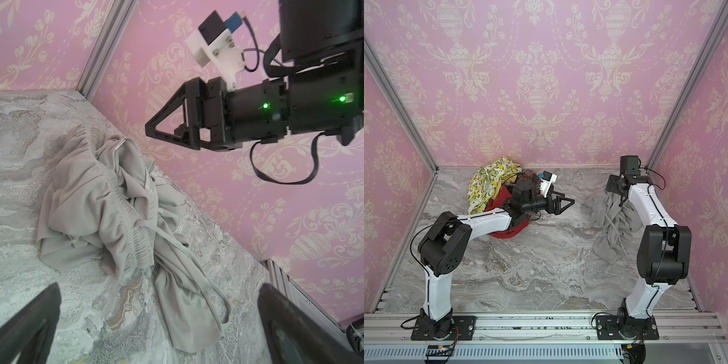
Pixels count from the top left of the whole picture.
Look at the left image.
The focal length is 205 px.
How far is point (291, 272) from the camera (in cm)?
60.9
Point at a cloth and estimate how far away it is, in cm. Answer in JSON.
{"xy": [110, 214], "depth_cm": 26.3}
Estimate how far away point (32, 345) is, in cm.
7.9
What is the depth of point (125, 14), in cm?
50.2
